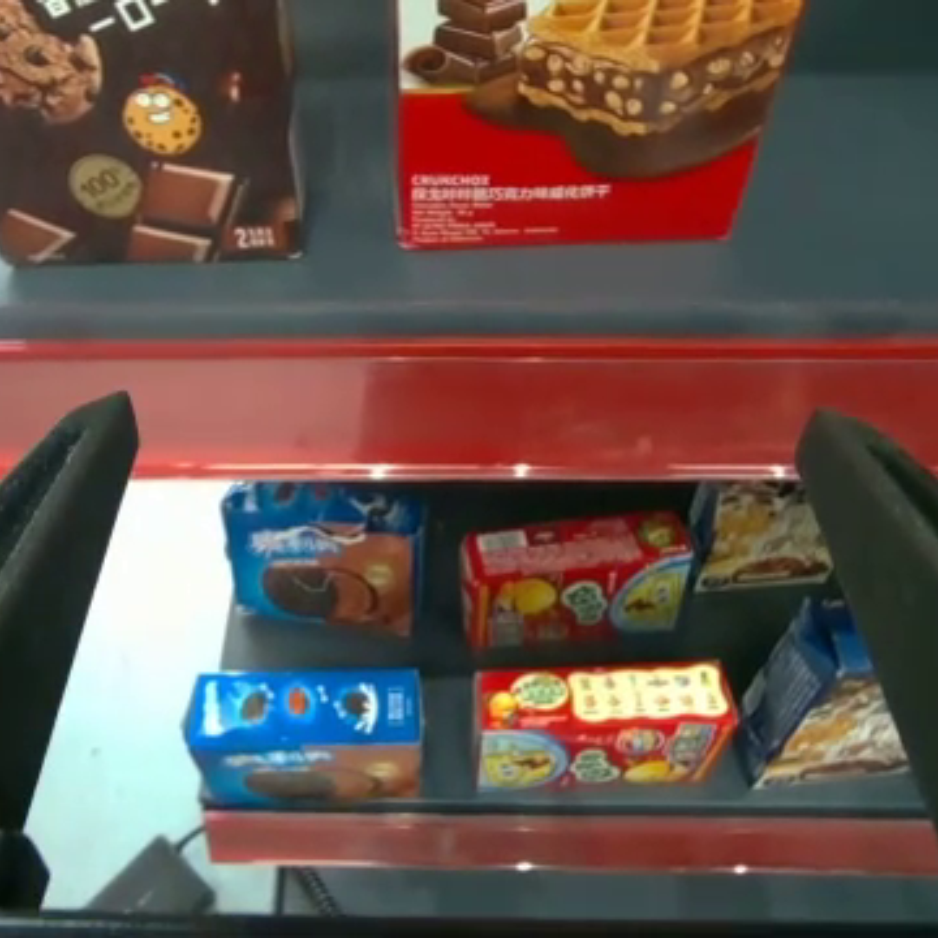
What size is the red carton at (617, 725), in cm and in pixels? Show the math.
Actual size ≈ 14.5 cm
Edge pixels: (481, 731), (736, 721)
Size in pixels = sqrt((736 - 481)^2 + (731 - 721)^2) = 255 px
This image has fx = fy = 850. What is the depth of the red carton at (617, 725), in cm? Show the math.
Distance = focal length * actual size / size in pixels = 850 * 14.5 / 255 = 48.3 cm
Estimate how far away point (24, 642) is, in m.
0.09
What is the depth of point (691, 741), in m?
0.49
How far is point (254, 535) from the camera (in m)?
0.58
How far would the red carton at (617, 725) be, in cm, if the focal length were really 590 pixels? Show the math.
Distance = focal length * actual size / size in pixels = 590 * 14.5 / 255 = 33.5 cm
